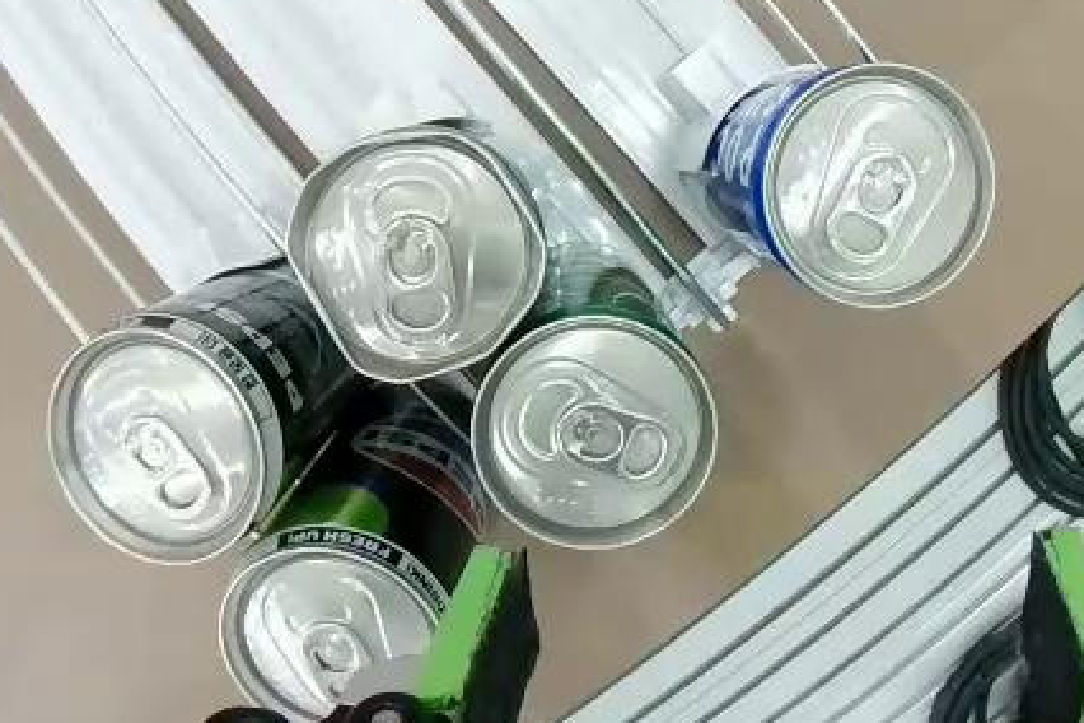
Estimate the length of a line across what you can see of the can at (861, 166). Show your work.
Real size ≈ 5.1 cm
Edge pixels: (788, 268), (928, 74)
Apparent size = √((928 − 788)² + (268 − 74)²) = 239 px
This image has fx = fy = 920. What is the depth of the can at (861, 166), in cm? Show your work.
Depth = focal length × real size / apparent size = 920 × 5.1 / 239 = 19.6 cm
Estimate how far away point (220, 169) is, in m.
0.30
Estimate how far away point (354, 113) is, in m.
0.30
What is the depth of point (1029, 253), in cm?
34.0
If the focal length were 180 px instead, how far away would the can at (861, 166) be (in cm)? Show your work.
Depth = focal length × real size / apparent size = 180 × 5.1 / 239 = 3.8 cm
